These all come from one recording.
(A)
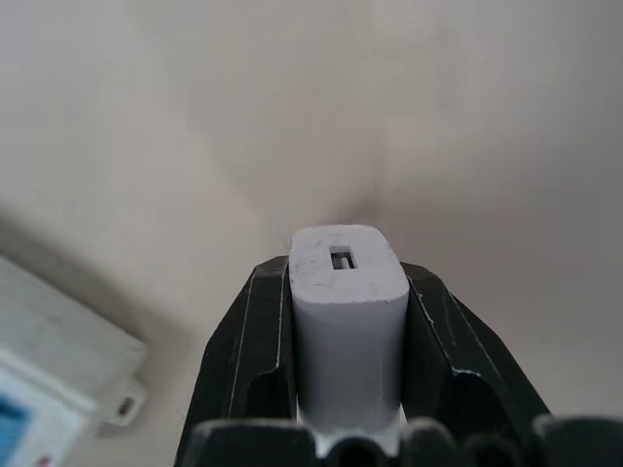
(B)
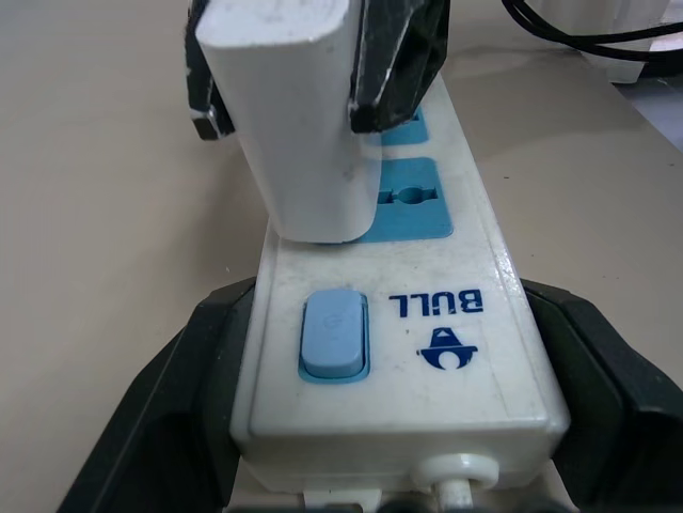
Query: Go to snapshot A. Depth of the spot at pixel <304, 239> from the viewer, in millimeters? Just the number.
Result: 87
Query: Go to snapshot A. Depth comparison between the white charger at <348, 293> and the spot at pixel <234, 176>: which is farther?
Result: spot at pixel <234, 176>
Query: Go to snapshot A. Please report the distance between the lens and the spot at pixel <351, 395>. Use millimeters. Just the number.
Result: 75
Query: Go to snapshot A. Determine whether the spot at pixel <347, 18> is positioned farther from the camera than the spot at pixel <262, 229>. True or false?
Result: False
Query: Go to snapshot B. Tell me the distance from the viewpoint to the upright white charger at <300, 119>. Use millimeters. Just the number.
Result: 62
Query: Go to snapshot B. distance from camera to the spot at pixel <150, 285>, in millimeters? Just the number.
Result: 133
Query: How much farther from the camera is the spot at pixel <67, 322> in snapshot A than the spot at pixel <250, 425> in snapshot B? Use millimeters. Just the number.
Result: 68
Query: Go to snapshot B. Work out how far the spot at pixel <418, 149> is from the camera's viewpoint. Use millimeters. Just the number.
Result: 119
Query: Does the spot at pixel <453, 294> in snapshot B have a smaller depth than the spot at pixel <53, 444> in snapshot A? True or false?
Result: True
